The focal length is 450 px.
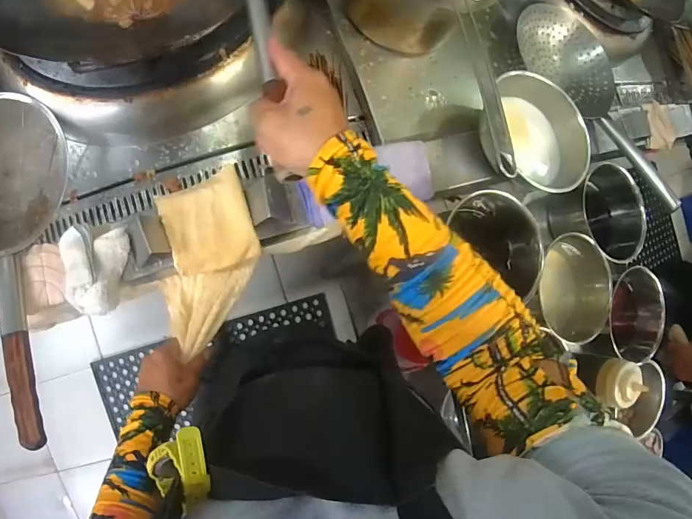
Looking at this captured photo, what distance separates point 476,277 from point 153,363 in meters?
0.386

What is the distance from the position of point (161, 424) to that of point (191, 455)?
187mm

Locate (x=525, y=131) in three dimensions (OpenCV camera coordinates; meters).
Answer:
(0.292, -0.206, 0.670)

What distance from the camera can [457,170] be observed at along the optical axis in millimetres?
703

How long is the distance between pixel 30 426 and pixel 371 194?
0.442 m

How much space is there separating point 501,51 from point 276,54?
0.532 metres

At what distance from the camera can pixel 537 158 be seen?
0.660 m

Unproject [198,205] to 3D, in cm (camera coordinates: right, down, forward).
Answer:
(-18.6, -7.1, 55.3)

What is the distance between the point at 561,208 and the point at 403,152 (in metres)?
0.313

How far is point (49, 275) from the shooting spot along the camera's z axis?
50.0cm

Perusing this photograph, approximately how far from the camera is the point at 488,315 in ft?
1.110

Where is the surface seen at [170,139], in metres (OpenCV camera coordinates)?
(-0.258, -0.184, 0.629)

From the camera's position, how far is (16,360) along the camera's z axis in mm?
423

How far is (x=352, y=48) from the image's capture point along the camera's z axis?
2.194 ft

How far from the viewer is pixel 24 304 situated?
46.6cm

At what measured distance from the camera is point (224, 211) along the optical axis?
1.825 ft

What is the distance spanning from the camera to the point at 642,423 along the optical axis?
677mm
